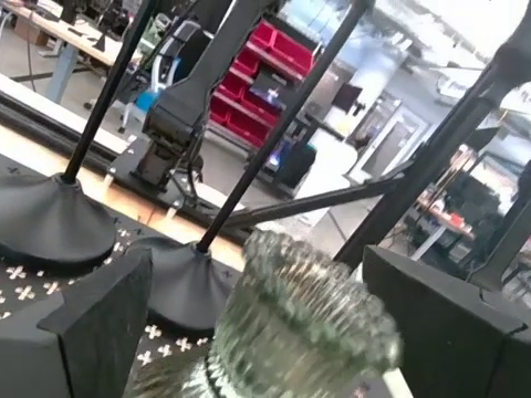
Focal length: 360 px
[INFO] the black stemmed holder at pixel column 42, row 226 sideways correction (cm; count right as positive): -9.7
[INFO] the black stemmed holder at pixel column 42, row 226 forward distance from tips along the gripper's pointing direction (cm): 5.6
